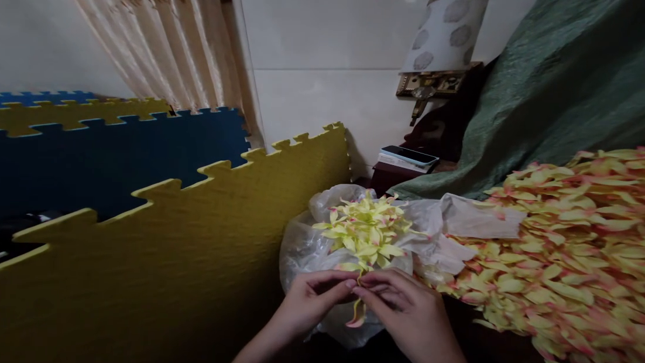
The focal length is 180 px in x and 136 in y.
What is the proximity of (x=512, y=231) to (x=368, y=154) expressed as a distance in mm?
501

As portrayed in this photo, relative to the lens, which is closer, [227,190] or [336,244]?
[227,190]

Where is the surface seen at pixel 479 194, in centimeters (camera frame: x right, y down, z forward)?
(38.0, 4.3, 45.5)

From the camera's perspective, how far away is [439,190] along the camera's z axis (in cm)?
47.4

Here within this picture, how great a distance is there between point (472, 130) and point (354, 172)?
1.467 ft

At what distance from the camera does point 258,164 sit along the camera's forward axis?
34.7 centimetres

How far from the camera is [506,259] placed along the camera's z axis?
0.337 meters

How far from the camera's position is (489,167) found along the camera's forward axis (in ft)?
1.452

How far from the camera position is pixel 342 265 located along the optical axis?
13.67 inches

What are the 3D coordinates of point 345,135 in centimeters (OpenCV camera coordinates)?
(8.7, -23.5, 70.8)

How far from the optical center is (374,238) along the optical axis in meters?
0.348

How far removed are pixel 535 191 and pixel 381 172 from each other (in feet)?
1.047

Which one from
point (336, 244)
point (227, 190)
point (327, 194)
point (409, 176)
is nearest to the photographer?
point (227, 190)

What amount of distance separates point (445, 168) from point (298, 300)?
21.02 inches

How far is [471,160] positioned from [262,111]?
855 millimetres

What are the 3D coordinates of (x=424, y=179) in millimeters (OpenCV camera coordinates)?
(267, -8, 489)

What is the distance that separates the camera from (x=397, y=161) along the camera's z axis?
55.8cm

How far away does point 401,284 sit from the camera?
0.202 metres

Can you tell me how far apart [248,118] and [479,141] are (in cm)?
93.0

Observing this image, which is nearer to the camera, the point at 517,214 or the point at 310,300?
the point at 310,300

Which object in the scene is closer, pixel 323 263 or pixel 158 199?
pixel 158 199

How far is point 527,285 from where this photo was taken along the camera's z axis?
30.3 cm

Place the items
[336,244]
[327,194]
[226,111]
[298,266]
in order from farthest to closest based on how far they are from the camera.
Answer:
[226,111] → [327,194] → [336,244] → [298,266]
